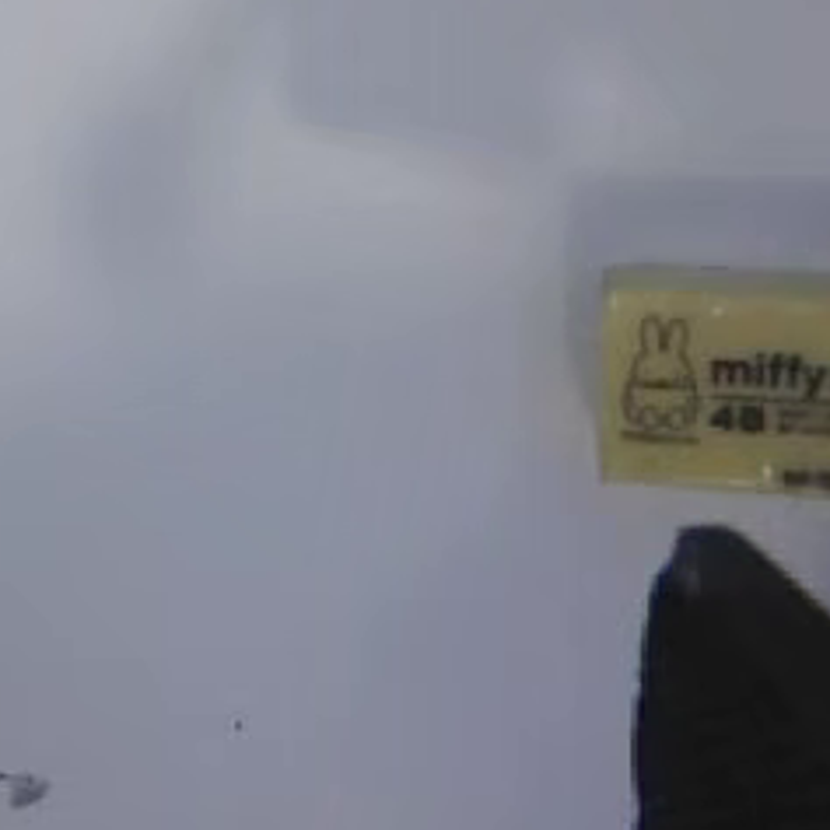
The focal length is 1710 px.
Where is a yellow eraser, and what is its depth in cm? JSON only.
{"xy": [744, 379], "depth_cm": 17.7}
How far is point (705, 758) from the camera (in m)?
0.102
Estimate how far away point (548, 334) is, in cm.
19.4
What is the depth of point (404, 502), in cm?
20.2
